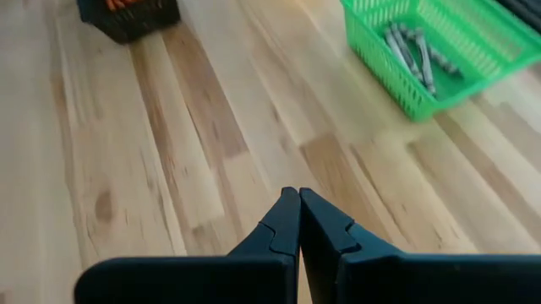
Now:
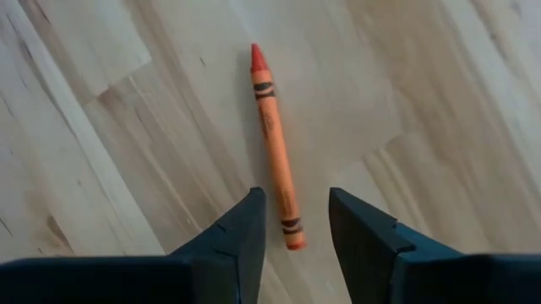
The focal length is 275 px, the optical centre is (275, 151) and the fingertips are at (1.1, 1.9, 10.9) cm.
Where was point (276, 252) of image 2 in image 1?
out of view
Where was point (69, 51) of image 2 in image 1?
[183, 204]
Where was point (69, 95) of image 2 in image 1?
[176, 227]
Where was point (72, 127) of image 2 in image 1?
[173, 246]
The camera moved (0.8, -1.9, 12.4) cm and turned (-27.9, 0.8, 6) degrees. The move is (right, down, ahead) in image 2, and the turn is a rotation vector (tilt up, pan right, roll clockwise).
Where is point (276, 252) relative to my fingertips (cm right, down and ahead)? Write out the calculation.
Same point in image 1: out of view, so can't triangulate
Depth by eye ≈ 13.0 cm
Right of the camera = (x - centre x) · depth / focal length = (276 - 275) · 13.0 / 275 = 0.0 cm
Down from the camera = (y - centre y) · depth / focal length = (252 - 151) · 13.0 / 275 = 4.8 cm
Offset = (right, down, depth) - fingertips = (0.0, 4.8, 13.0) - (1.1, 1.9, 10.9) = (-1.1, 2.9, 2.1) cm
Would closing now pinch that exact spot? no
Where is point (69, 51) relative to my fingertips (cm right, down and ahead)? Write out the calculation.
Same point in image 1: (183, 204)
Lens distortion: small
Corrected for the turn = (183, 204) rotated by (27.9, -0.8, -6) degrees = (176, 77)
Shift in x = 176 - 69 = 107 px
Pixels from centre = 176 - 275 = -99 px
Depth = (focal length · move right - pixels from centre · move ahead) / shift = (275 · 0.8 - (-99) · 12.4) / 107 = (220 - (-1227.6)) / 107 = 1447.6 / 107 = 13.5 cm
Right of the camera ≈ -10.2 cm
Down from the camera ≈ -5.1 cm
Offset = (right, down, depth) - fingertips = (-10.2, -5.1, 13.5) - (1.1, 1.9, 10.9) = (-11.3, -7.0, 2.6) cm
Would closing now pinch that exact spot? no
